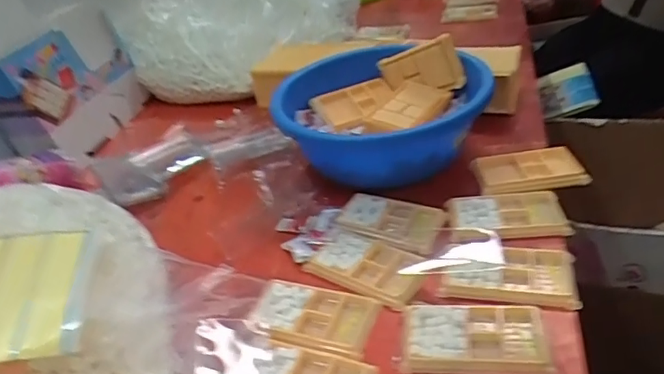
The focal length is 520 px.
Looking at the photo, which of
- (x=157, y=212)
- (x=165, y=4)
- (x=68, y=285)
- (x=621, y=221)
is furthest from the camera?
(x=165, y=4)

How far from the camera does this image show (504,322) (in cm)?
52.3

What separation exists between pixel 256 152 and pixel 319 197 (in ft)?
0.584

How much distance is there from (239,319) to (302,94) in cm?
43.7

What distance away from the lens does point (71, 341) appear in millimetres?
472

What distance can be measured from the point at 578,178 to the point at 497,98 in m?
0.212

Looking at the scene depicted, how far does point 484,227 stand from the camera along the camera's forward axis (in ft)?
2.083

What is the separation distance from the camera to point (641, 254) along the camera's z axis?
2.583ft

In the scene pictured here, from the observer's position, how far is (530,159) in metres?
0.736

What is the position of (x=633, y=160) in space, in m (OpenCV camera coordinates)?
(0.585, -0.051, 1.000)

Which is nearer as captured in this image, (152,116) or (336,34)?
(152,116)

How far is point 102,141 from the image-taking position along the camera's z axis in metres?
1.023

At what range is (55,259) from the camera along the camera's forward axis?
554mm

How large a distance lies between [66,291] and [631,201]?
1006 mm

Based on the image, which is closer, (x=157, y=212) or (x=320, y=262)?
(x=320, y=262)

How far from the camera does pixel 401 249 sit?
630mm

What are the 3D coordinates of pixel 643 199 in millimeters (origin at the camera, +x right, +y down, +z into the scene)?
(619, 25, 1023)

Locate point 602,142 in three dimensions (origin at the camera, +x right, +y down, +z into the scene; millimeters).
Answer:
(529, -87, 1007)

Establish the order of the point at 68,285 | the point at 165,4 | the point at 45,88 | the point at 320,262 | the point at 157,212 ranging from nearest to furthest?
the point at 68,285 → the point at 320,262 → the point at 157,212 → the point at 45,88 → the point at 165,4

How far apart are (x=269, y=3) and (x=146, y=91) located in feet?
1.188

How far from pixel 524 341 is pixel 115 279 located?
1.402 feet

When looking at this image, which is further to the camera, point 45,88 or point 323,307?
point 45,88

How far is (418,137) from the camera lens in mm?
642
